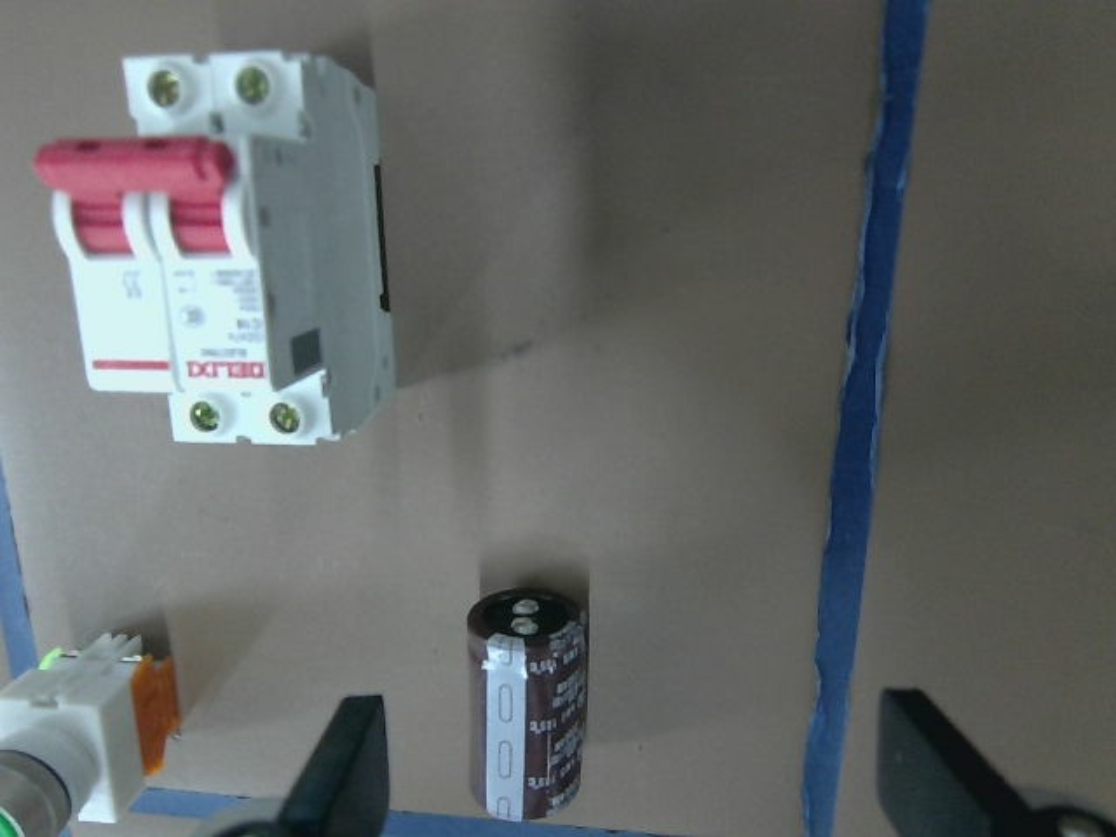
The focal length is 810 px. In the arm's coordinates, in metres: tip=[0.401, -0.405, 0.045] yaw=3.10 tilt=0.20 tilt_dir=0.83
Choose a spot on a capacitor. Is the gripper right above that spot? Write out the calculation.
Capacitor: pixel (529, 635)
Going straight down, the gripper lands at: (636, 581)
Error right in the picture ≈ -0.025 m
Error up in the picture ≈ -0.004 m
Picture right, in the arm's axes = (cos(yaw), sin(yaw)) = (cos(3.10), sin(3.10)) = (-0.999, 0.042)
Picture up, in the arm's axes = (-sin(yaw), cos(yaw)) = (-0.042, -0.999)
Move = error right × picture right + error up × picture up = -0.025 × (-0.999, 0.042) + (-0.004) × (-0.042, -0.999) = (0.025, 0.003) m
Target = tip + move = (0.401, -0.405) + (0.025, 0.003) = (0.426, -0.402) m
Distance to move = √(0.025² + 0.003²) = 0.025 m
Lined up (within 0.02 m)? 0.025 ≥ 0.02, so no
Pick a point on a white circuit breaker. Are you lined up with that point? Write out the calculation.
White circuit breaker: pixel (218, 234)
Going straight down, the gripper lands at: (636, 581)
Error right in the picture ≈ -0.068 m
Error up in the picture ≈ 0.093 m
Picture right, in the arm's axes = (cos(yaw), sin(yaw)) = (cos(3.10), sin(3.10)) = (-0.999, 0.042)
Picture up, in the arm's axes = (-sin(yaw), cos(yaw)) = (-0.042, -0.999)
Move = error right × picture right + error up × picture up = -0.068 × (-0.999, 0.042) + 0.093 × (-0.042, -0.999) = (0.064, -0.096) m
Target = tip + move = (0.401, -0.405) + (0.064, -0.096) = (0.465, -0.501) m
Distance to move = √(0.064² + (-0.096)²) = 0.115 m
Lined up (within 0.02 m)? 0.115 ≥ 0.02, so no
